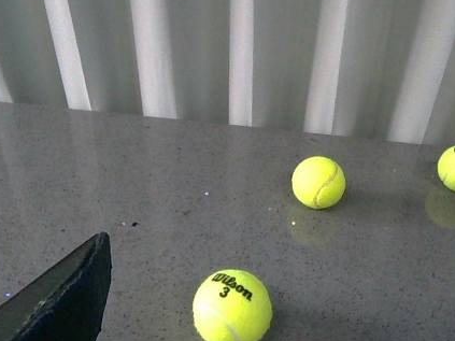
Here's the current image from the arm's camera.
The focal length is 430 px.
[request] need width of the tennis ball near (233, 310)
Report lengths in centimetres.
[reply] 6.5 cm
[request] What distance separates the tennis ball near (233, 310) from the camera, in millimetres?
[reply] 342 mm
